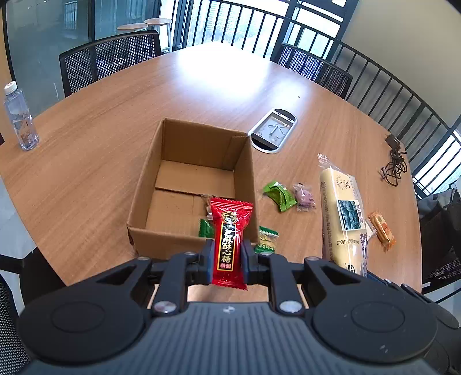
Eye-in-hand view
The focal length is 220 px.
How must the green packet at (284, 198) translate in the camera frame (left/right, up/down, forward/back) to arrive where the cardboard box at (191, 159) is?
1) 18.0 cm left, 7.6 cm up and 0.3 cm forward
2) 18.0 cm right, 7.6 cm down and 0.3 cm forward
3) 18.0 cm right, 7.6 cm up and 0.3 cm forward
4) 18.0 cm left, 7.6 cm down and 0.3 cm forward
1
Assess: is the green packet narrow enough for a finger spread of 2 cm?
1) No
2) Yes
1
